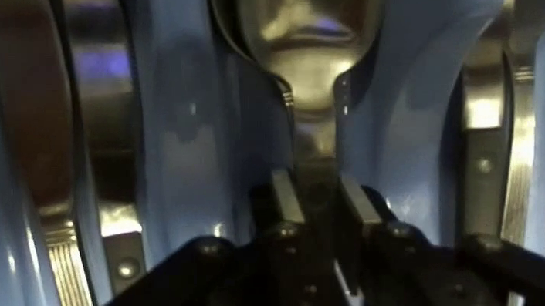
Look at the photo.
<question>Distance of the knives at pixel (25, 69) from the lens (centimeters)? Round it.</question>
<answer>14 cm</answer>
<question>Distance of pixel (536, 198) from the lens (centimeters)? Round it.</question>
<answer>19 cm</answer>
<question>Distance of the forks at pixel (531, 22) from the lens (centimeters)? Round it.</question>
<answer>17 cm</answer>
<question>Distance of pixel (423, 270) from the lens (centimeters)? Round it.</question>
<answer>11 cm</answer>
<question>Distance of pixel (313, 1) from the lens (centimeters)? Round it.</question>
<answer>14 cm</answer>
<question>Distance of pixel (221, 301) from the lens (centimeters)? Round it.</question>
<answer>11 cm</answer>
